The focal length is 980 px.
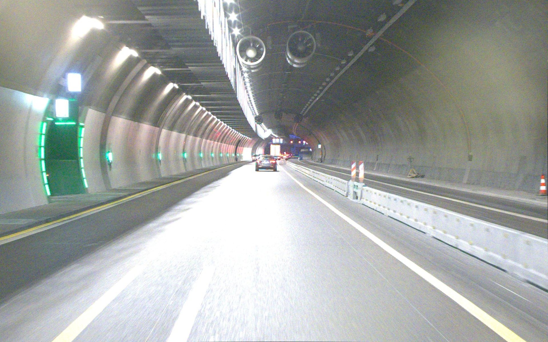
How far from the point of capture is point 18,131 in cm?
2444

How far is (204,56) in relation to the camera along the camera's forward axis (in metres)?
38.1

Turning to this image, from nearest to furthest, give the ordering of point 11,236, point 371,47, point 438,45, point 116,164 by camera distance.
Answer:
point 11,236, point 116,164, point 438,45, point 371,47

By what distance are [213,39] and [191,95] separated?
2798cm

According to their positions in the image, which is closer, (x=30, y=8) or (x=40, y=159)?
(x=30, y=8)

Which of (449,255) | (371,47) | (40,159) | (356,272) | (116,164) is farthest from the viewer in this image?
(371,47)

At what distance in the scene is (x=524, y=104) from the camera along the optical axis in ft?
128

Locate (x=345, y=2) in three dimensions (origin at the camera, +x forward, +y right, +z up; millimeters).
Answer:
(42677, 3208, 7177)

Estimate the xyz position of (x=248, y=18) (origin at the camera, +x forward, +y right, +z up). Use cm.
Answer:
(4526, -112, 685)

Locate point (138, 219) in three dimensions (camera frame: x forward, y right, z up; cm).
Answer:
(2179, -298, -116)

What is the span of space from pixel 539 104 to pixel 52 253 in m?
26.5

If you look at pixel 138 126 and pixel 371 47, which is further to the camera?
pixel 371 47

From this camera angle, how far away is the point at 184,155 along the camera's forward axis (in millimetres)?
71926

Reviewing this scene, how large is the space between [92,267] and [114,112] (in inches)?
1022

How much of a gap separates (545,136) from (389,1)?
332 inches

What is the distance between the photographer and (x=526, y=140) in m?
40.1

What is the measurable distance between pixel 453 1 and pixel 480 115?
13032 millimetres

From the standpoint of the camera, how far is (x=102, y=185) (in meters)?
35.6

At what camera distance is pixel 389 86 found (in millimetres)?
67231

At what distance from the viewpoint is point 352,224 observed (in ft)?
67.2

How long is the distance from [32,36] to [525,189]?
75.0 feet

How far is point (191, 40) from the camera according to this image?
3269 cm

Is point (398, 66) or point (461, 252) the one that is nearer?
point (461, 252)
